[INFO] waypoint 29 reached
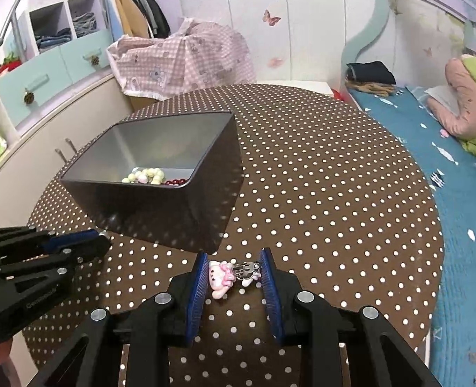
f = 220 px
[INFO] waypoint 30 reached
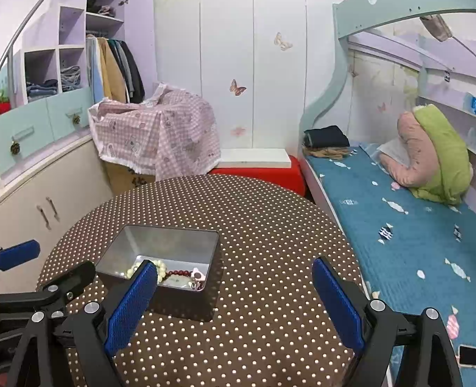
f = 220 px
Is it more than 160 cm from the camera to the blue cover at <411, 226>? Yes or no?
No
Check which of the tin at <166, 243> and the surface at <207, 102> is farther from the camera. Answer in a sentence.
Between the tin at <166, 243> and the surface at <207, 102>, the one lying at greater depth is the surface at <207, 102>.
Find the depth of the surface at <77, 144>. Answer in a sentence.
The distance between the lens and the surface at <77, 144> is 87.8 cm.
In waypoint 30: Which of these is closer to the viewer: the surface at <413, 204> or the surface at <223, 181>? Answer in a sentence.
Of the surface at <413, 204> and the surface at <223, 181>, nearest the camera position is the surface at <223, 181>.
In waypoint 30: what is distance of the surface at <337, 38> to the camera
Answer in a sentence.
The surface at <337, 38> is at a depth of 121.1 cm.
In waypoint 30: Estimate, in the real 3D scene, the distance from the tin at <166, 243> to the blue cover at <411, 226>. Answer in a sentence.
The direct distance between the tin at <166, 243> and the blue cover at <411, 226> works out to 106.2 cm.
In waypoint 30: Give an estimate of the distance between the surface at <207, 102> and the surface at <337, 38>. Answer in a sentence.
As the crow flies, the surface at <207, 102> to the surface at <337, 38> is 115.0 cm.
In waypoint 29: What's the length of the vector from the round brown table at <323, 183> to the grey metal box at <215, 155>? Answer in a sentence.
Between the round brown table at <323, 183> and the grey metal box at <215, 155>, the distance is 11.0 cm.
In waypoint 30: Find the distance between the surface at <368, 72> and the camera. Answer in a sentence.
The estimated depth of the surface at <368, 72> from the camera is 132.9 cm.
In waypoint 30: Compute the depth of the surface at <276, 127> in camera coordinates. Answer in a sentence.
From the lens, the surface at <276, 127> is about 168.1 cm away.
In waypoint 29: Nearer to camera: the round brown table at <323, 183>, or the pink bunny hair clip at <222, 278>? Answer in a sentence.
Weighing the round brown table at <323, 183> against the pink bunny hair clip at <222, 278> for camera distance, the nearer is the pink bunny hair clip.
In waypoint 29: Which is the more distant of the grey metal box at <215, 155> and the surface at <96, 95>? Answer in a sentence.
Of the grey metal box at <215, 155> and the surface at <96, 95>, the more distant from the viewpoint is the surface at <96, 95>.
